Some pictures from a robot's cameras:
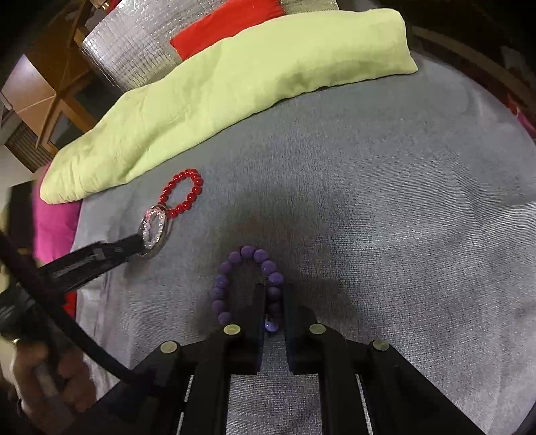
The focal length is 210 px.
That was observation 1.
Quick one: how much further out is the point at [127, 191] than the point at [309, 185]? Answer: 15.6 centimetres
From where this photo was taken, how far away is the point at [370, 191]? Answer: 13.4 centimetres
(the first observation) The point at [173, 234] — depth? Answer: 19.3 centimetres
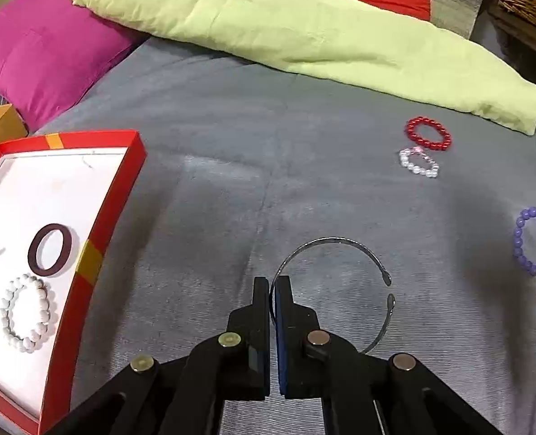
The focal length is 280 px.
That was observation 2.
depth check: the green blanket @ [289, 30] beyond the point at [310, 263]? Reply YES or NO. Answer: YES
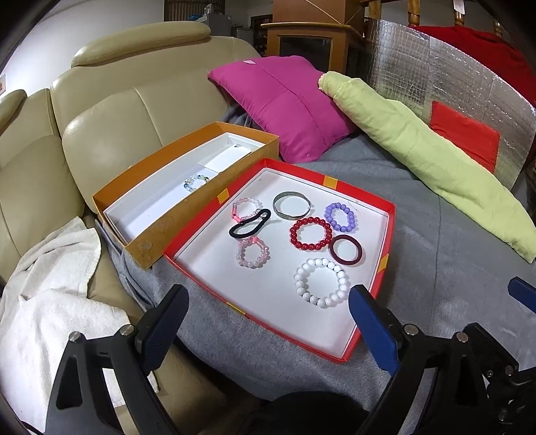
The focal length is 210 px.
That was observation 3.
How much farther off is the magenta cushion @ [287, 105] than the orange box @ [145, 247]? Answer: 19.3 centimetres
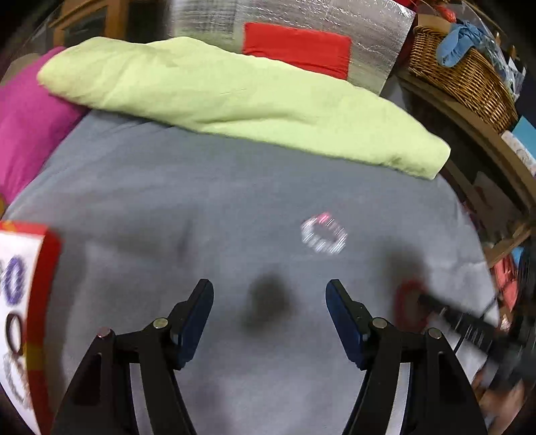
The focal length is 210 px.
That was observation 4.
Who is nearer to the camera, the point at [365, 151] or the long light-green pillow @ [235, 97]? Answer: the long light-green pillow @ [235, 97]
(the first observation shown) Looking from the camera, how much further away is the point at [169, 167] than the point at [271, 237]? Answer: 11.9 centimetres
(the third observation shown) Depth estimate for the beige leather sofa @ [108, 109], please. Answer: 34.0 centimetres
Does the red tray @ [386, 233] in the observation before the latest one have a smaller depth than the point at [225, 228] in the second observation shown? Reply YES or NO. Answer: NO
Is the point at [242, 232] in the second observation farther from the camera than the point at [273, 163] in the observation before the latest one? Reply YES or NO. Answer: NO
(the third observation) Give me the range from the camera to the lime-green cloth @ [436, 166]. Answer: 37.6 centimetres
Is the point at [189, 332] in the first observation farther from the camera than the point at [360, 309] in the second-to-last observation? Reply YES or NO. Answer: YES
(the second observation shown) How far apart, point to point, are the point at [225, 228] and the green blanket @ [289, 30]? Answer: 29.5 centimetres
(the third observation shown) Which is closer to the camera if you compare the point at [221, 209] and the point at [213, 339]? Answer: the point at [213, 339]
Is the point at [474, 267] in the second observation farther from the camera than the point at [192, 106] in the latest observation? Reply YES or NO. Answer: NO
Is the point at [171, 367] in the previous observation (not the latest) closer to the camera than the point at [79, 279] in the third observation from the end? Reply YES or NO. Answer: NO
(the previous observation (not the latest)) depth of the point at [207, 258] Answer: 27.8 centimetres
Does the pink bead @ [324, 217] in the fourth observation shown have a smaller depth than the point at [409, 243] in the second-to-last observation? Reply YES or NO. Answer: YES
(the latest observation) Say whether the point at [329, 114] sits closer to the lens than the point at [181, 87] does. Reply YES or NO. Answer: NO
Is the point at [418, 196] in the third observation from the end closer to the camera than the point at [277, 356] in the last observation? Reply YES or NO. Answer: NO
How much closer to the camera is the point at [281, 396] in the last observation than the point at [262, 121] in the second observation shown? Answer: 17.9 centimetres
